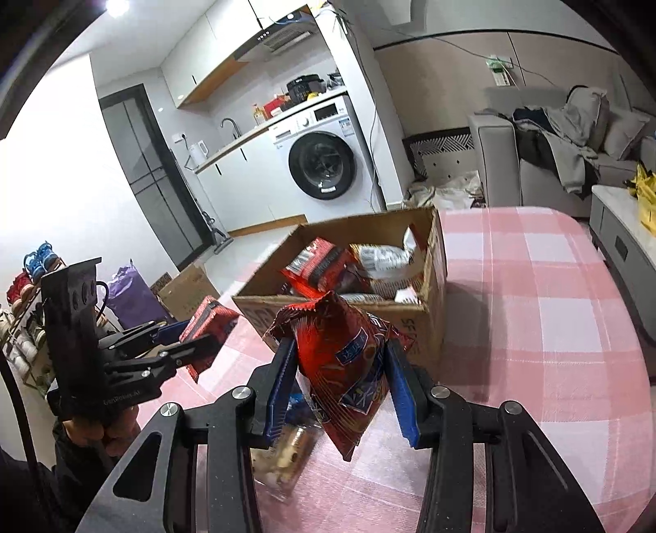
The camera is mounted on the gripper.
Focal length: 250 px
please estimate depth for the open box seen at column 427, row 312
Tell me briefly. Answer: Approximately 6.6 in.
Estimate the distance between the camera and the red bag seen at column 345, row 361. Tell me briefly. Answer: That's 4.0 in.
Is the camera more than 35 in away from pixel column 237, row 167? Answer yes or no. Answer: yes
